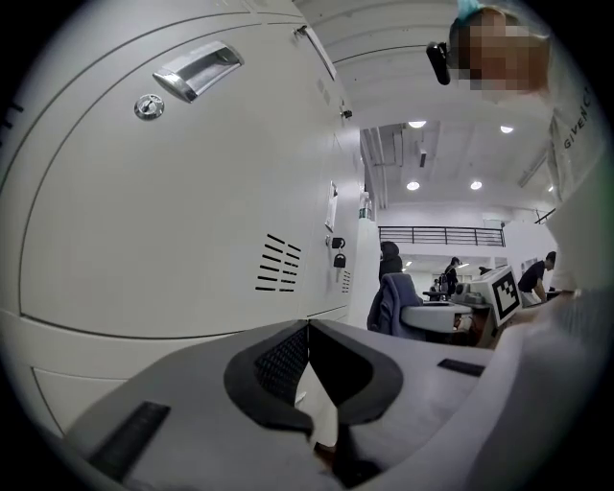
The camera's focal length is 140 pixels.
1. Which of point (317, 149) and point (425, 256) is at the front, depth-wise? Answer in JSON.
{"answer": "point (317, 149)"}
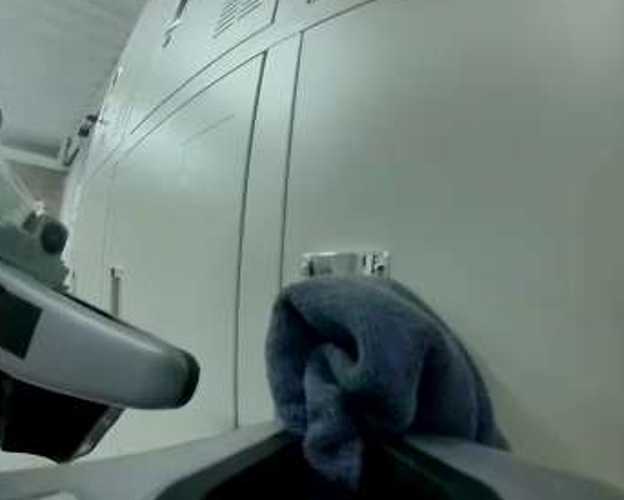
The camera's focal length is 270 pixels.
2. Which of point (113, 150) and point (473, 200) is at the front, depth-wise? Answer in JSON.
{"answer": "point (473, 200)"}
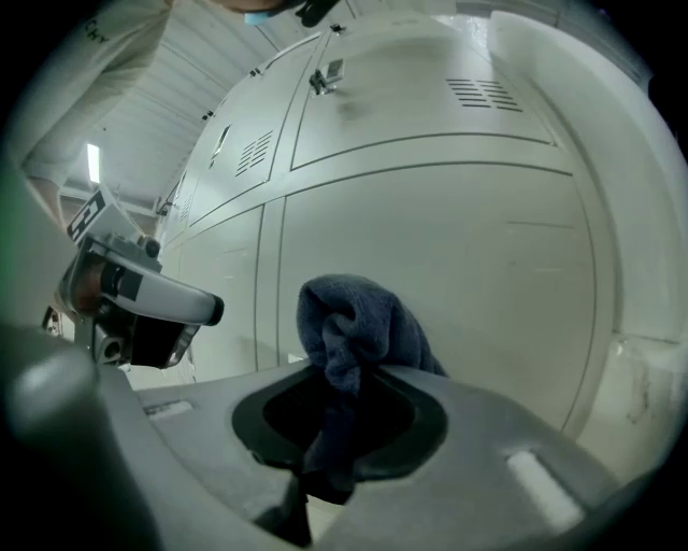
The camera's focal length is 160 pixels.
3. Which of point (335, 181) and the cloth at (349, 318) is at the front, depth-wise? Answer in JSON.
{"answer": "cloth at (349, 318)"}
